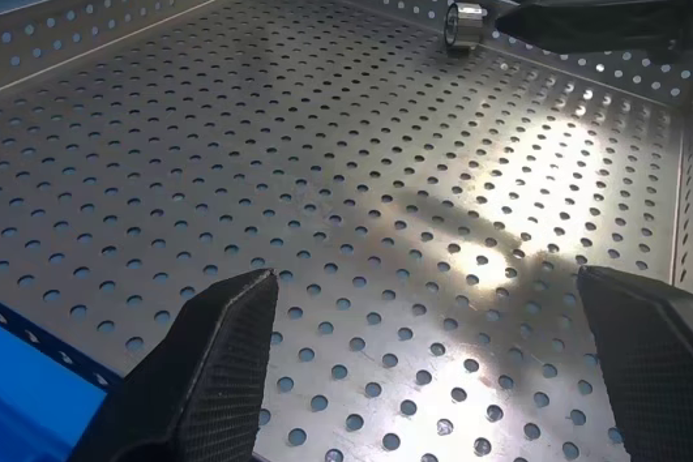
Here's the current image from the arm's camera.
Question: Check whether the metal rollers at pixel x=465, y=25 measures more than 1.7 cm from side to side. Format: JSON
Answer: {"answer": true}

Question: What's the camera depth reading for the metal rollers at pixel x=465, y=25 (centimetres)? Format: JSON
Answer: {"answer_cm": 40.5}

